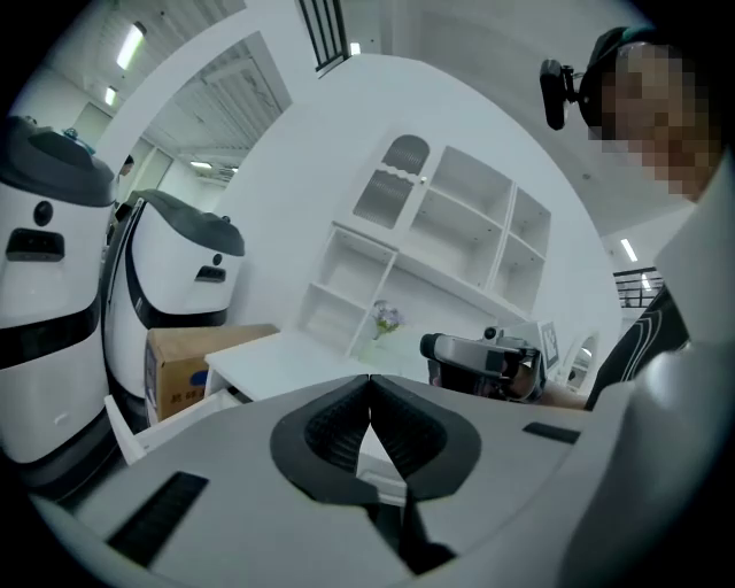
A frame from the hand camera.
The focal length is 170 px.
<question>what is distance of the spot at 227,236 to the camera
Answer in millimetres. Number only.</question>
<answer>629</answer>
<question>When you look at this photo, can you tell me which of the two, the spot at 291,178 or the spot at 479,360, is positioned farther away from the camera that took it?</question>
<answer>spot at 291,178</answer>
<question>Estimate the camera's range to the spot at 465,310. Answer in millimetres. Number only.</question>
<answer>901</answer>
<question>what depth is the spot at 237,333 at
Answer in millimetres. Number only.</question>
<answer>609</answer>
